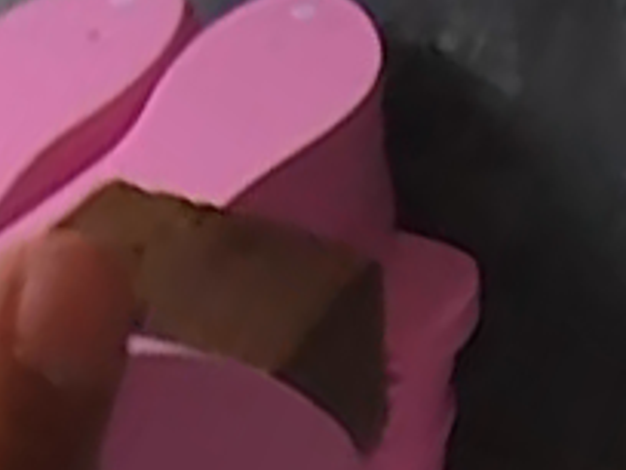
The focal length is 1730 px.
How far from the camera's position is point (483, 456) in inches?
37.86

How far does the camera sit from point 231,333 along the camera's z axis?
0.901ft

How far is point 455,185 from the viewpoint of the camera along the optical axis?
0.87m

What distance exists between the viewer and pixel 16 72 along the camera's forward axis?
80.6 centimetres

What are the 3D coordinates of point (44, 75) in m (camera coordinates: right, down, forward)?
(-0.122, -0.072, 0.803)

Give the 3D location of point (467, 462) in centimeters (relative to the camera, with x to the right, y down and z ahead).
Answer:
(8.7, 12.8, 97.1)

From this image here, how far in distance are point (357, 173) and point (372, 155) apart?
11mm

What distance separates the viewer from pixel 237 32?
2.747ft

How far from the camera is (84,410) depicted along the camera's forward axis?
16.8 cm

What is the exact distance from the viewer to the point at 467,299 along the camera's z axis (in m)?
0.81

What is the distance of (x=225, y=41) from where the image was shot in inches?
32.91

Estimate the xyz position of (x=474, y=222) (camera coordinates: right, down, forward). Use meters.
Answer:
(0.082, -0.006, 0.879)

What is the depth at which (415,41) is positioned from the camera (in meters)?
0.84
